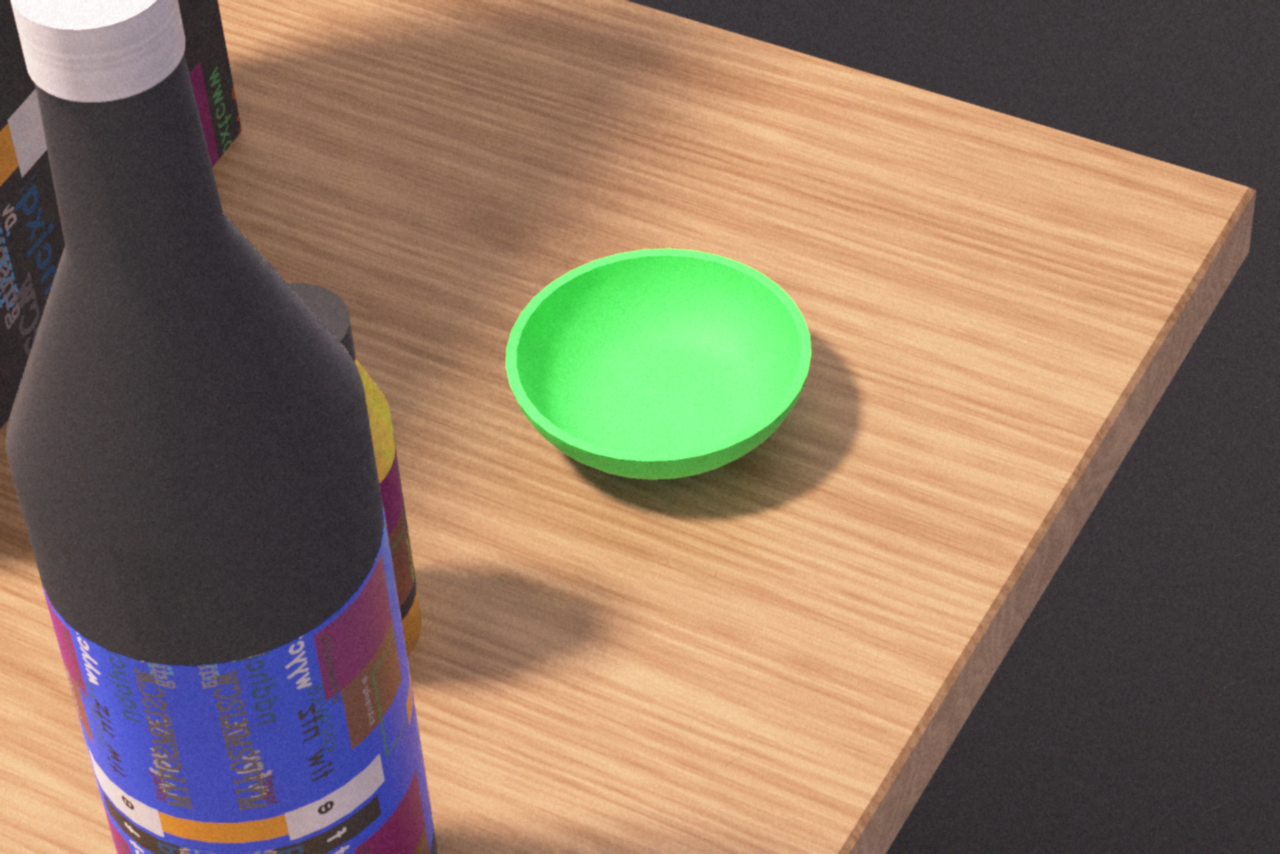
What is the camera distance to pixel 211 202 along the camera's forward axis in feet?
1.992

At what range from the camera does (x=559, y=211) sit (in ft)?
3.205

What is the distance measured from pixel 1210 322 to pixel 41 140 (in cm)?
71.4

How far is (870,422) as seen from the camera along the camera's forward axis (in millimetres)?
904

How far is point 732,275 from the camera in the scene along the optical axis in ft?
3.012

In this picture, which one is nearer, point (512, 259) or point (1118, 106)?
point (512, 259)

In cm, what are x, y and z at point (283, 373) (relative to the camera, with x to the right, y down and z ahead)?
(-7.2, -1.1, 62.8)

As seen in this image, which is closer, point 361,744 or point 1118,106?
point 361,744

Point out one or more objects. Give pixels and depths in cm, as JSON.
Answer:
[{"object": "bowl", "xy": [658, 362], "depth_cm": 92.1}]

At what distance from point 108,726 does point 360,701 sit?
0.055m

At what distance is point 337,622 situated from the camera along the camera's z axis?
0.664 metres

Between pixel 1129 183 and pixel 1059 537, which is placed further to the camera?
pixel 1129 183

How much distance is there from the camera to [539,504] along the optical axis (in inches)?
34.96

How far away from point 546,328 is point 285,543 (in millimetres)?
285

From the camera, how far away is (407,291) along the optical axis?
0.954 m

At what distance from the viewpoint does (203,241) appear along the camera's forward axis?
608mm

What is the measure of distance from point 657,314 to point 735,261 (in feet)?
0.096

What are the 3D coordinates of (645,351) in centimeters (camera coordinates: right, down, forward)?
(0.2, -2.3, 92.4)
